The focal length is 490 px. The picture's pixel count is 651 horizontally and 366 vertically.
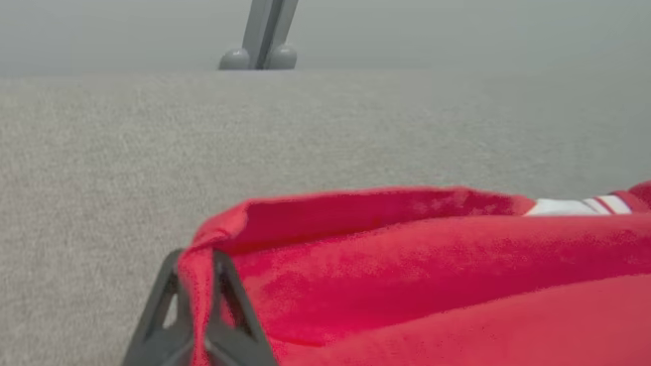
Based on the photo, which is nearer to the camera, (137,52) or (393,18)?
(137,52)

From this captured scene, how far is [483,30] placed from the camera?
0.823 meters

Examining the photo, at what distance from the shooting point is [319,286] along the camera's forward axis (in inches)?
6.35

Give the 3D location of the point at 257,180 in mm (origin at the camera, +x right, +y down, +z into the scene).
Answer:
(-32, -1, 233)

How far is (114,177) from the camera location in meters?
0.206

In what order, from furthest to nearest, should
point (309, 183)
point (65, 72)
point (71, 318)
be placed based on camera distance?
point (65, 72)
point (309, 183)
point (71, 318)

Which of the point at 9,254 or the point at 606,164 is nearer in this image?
the point at 9,254

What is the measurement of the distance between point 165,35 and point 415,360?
0.528 meters

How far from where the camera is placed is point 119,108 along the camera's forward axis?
0.846ft

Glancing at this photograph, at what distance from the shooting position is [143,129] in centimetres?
24.4

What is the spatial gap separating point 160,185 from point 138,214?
2.2 cm

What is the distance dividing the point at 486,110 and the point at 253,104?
0.561ft

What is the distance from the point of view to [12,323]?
0.449 ft

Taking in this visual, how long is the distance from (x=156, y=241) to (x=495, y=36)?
2.543 ft

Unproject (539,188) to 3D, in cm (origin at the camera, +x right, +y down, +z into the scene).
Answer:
(11.4, 0.5, 30.0)

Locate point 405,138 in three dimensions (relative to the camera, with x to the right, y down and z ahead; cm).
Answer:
(4.4, -2.5, 30.5)

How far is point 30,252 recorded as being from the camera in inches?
6.31

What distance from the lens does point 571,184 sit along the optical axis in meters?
0.315

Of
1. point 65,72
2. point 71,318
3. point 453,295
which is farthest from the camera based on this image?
point 65,72

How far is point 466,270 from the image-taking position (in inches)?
6.84

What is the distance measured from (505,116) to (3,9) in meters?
0.473

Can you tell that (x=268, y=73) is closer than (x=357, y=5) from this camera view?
Yes

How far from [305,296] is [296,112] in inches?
6.28
